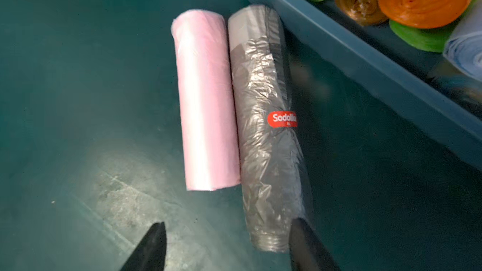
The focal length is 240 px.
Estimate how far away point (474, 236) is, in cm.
16.8
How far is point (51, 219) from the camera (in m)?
0.213
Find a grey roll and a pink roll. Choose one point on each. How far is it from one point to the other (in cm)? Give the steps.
Grey roll: at (269, 128), depth ≈ 16.3 cm
Pink roll: at (206, 106), depth ≈ 17.7 cm
Difference in the image plane ≈ 4.5 cm
Depth difference = 17.7 - 16.3 = 1.4 cm
Total distance = √(difference in the image plane² + depth difference²) = √(4.5² + 1.4²) = 4.7 cm
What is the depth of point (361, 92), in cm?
19.9
